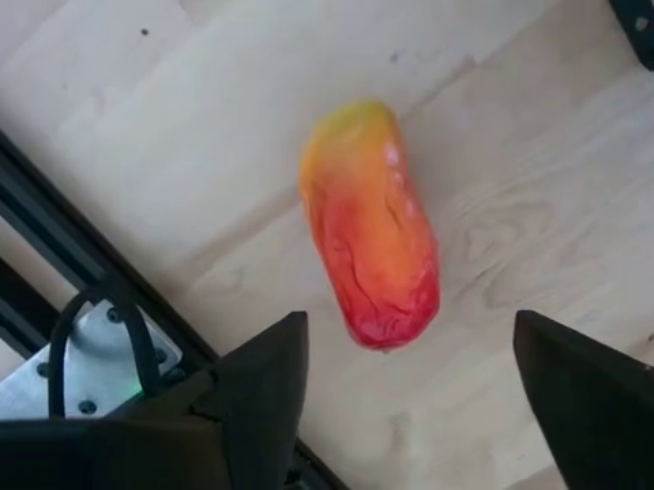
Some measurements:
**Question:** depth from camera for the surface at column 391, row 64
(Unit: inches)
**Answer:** 8.5in

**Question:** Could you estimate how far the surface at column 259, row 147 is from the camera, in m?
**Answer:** 0.234m

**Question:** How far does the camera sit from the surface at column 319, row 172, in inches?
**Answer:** 7.7in

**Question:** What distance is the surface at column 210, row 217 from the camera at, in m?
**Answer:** 0.248m

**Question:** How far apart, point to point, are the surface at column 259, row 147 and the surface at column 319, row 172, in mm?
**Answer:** 53mm

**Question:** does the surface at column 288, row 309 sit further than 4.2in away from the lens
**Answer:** Yes

